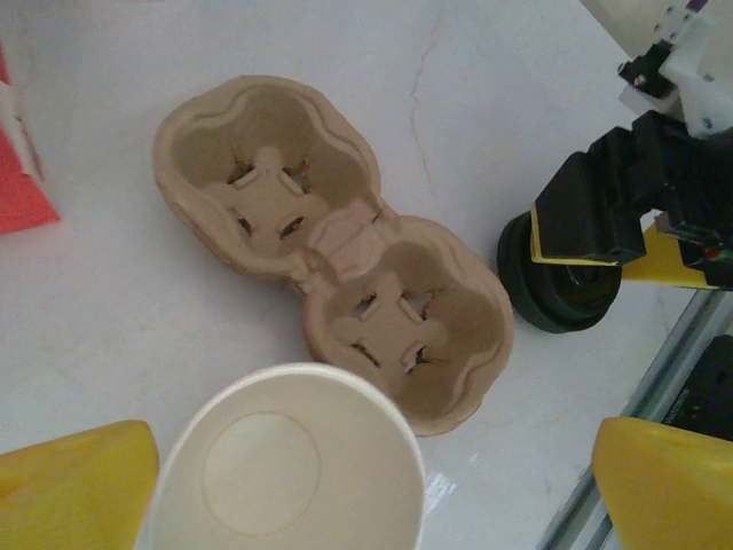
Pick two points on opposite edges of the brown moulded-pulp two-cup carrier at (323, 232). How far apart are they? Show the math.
Actual size ≈ 21.2 cm
Edges: (195, 98), (481, 398)
Size in pixels = √((481 - 195)² + (398 - 98)²) = 414 px
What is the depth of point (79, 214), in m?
0.249
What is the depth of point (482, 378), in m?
0.234
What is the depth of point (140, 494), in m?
0.088
